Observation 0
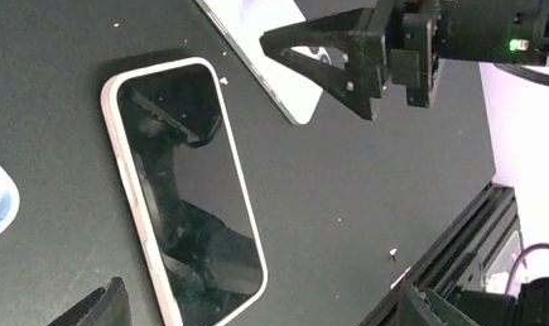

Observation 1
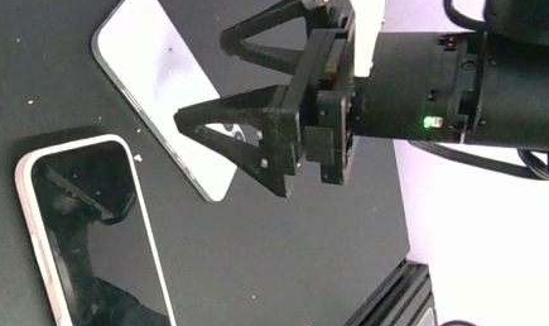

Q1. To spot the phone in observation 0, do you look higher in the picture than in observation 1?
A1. yes

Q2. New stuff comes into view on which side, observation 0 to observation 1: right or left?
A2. right

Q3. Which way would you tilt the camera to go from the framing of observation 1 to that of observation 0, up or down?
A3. down

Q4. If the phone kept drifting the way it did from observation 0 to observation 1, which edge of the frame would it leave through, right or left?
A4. left

